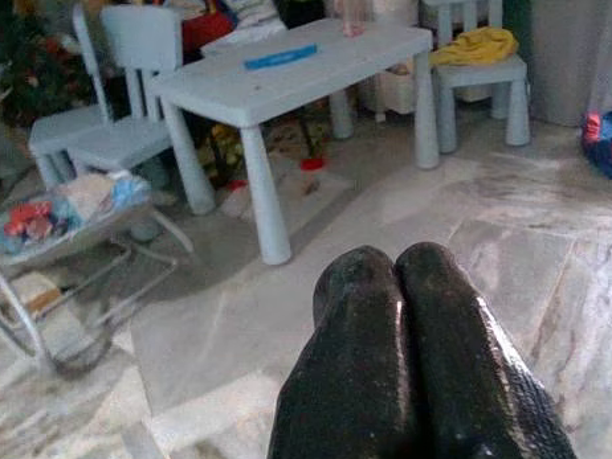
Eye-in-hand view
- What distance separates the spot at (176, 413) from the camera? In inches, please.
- Approx. 42.5 inches.
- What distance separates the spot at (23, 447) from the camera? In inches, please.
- Approx. 42.6 inches.
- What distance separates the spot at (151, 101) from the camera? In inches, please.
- Approx. 65.4 inches.
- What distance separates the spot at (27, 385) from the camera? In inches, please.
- Approx. 47.8 inches.
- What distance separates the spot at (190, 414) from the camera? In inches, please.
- Approx. 42.2 inches.
